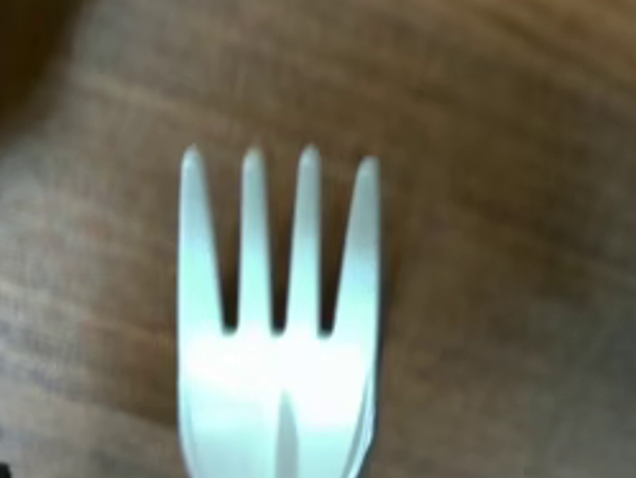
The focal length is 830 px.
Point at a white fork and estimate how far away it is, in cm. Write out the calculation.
Pixel: (277, 387)
Endpoints: (180, 407), (374, 407)
Size in the image = 374 − 180 = 194 px
Actual size ≈ 2.6 cm
Distance = focal length × actual size ÷ size in the image = 830 × 2.6 ÷ 194 = 11.1 cm
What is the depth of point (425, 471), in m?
0.121
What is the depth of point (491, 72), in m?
0.105
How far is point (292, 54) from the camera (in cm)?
10.3
